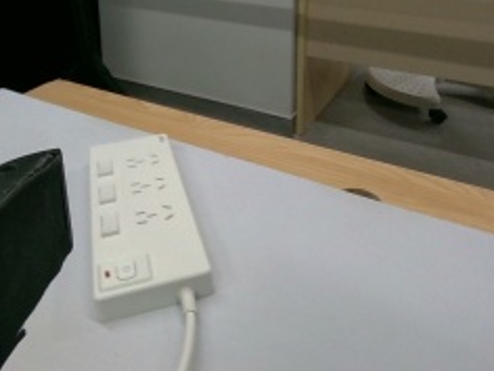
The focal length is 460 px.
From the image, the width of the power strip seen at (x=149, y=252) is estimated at 8.2 centimeters.
